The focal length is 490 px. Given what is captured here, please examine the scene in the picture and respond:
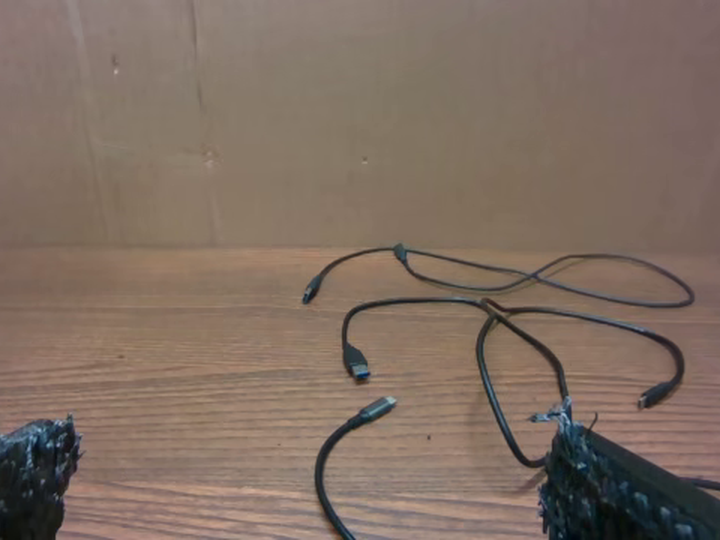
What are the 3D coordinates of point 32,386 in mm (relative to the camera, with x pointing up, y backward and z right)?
(-95, -372, -267)

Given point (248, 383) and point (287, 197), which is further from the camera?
point (287, 197)

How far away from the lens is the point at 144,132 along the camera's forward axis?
572 mm

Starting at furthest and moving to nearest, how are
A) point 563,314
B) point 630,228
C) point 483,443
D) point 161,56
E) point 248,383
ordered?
1. point 630,228
2. point 161,56
3. point 563,314
4. point 248,383
5. point 483,443

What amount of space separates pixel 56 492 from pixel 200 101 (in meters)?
0.55

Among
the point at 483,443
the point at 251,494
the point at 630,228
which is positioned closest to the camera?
the point at 251,494

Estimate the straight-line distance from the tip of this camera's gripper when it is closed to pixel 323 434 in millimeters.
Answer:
262

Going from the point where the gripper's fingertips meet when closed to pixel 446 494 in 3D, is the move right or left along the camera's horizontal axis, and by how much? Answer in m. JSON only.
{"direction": "right", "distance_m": 0.061}

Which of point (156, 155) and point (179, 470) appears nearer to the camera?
point (179, 470)

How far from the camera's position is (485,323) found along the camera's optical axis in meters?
0.47

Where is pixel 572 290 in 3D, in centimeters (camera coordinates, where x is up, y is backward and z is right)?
(-2.2, -54.3, 22.6)

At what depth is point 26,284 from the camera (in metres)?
0.53

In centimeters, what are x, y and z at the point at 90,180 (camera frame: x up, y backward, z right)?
(11.5, -59.5, -34.7)

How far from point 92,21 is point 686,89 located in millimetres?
664

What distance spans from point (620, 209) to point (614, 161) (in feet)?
0.20

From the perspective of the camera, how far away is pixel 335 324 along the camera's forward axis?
471mm

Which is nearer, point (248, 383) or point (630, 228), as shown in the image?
point (248, 383)

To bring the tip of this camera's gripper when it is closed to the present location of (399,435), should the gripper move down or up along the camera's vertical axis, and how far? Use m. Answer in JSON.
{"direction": "down", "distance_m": 0.082}

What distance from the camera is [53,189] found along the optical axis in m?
0.60

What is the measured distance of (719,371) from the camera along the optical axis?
0.42m

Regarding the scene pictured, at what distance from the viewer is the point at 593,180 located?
606mm

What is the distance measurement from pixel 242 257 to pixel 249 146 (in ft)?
0.45

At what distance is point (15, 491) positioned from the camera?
0.237 feet

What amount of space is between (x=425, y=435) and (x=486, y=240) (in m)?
0.35

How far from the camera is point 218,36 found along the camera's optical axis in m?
0.53

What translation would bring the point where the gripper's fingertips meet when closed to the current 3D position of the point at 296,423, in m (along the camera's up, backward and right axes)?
(-0.077, -0.256, -0.038)

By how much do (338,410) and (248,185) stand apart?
0.34 metres
